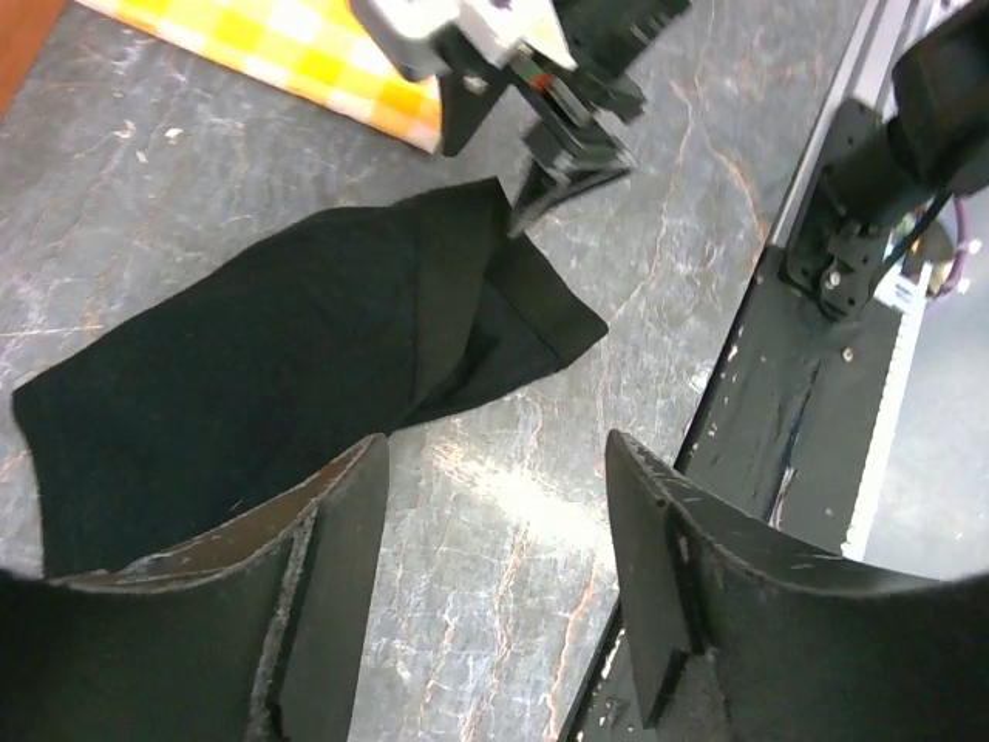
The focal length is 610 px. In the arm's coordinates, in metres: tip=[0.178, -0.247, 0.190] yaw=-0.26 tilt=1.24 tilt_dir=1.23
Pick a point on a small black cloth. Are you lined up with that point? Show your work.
Small black cloth: at (362, 323)
Where the gripper would land if lowered straight down: (424, 524)
Gap right in the picture ≈ -0.039 m
Gap up in the picture ≈ 0.097 m
Picture right, in the arm's axes = (cos(yaw), sin(yaw)) = (cos(-0.26), sin(-0.26)) = (0.966, -0.257)
Picture up, in the arm's axes = (-sin(yaw), cos(yaw)) = (0.257, 0.966)
Move = gap right × picture right + gap up × picture up = -0.039 × (0.966, -0.257) + 0.097 × (0.257, 0.966) = (-0.013, 0.104) m
Goal = tip + move = (0.178, -0.247) + (-0.013, 0.104) = (0.165, -0.143) m
Length of the move = √((-0.013)² + 0.104²) = 0.105 m
Lined up (within 0.02 m)? 0.105 ≥ 0.02, so no
